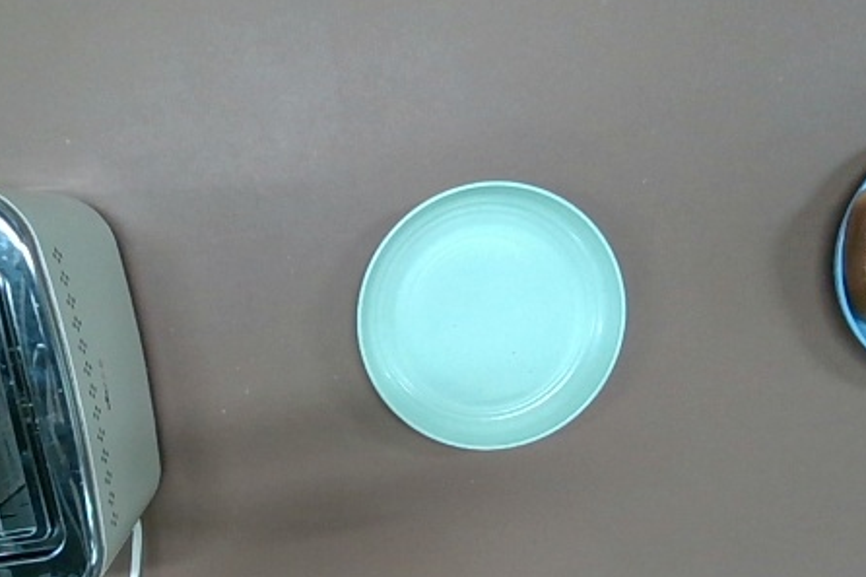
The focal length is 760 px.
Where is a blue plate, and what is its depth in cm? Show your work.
Location: (494, 290)
Endpoints: (358, 315), (624, 315)
Span in pixels = 624 - 358 = 266 px
Real span: about 19.8 cm
Distance from the camera = focal length * real span / span in pixels = 760 * 19.8 / 266 = 56.6 cm
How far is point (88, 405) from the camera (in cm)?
42.8
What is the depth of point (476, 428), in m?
0.582
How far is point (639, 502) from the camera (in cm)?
60.6
